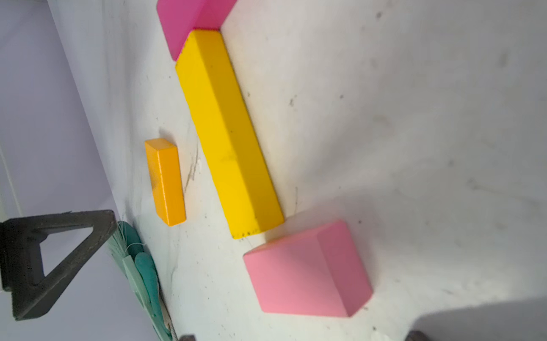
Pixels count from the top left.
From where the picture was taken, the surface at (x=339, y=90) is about 94mm away.
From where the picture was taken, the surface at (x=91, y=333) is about 521mm away.
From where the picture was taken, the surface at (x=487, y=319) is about 71mm away.
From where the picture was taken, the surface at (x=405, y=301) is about 91mm away.
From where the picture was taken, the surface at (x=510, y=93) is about 58mm away.
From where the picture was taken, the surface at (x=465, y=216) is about 71mm away.
